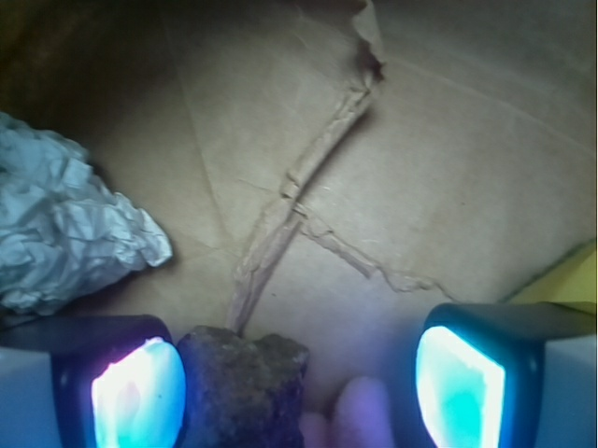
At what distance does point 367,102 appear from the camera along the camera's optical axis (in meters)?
0.088

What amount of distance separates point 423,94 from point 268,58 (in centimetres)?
4.7

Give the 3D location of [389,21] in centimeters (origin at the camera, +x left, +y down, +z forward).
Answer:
(-3.2, -6.3, 9.0)

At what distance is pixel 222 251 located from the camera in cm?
8.4

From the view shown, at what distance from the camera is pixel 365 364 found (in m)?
0.079

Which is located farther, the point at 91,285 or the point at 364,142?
the point at 364,142

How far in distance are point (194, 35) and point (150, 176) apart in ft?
0.154

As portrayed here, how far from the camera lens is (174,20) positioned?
0.095 m

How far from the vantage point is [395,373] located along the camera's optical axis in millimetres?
79

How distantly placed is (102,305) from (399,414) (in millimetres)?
86

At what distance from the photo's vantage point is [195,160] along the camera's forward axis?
0.290 ft

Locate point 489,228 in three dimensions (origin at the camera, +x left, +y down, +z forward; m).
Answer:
(-0.056, 0.000, 0.082)

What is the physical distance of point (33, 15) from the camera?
82mm

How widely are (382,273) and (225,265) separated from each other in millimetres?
42

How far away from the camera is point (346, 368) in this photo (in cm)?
7.9

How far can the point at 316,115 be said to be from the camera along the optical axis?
8.8 cm

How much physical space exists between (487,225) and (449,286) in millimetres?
20

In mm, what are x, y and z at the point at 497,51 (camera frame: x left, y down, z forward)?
(-64, -54, 86)

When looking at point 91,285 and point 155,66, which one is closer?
point 91,285

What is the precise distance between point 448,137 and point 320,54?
4.5 cm

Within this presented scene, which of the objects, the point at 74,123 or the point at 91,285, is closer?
the point at 91,285
